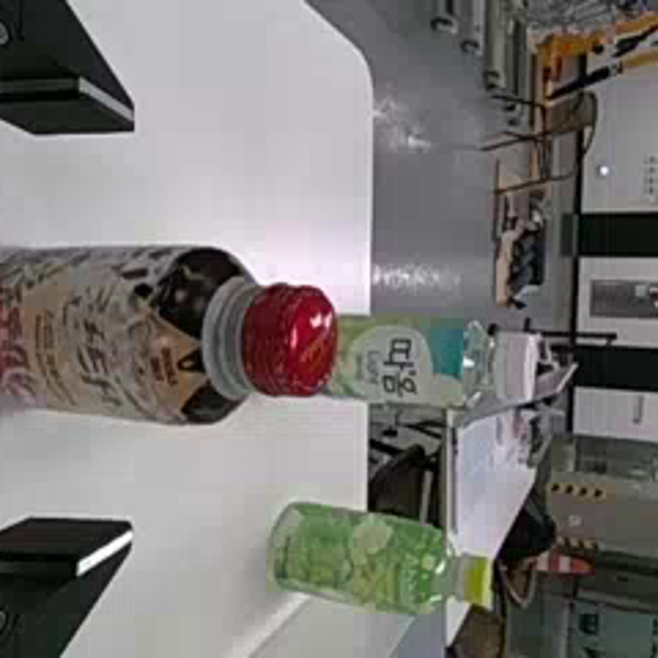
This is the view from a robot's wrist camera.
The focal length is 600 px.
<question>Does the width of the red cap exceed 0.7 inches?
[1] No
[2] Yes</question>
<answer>2</answer>
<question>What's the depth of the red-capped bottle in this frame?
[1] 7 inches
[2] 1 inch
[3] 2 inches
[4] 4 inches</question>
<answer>1</answer>
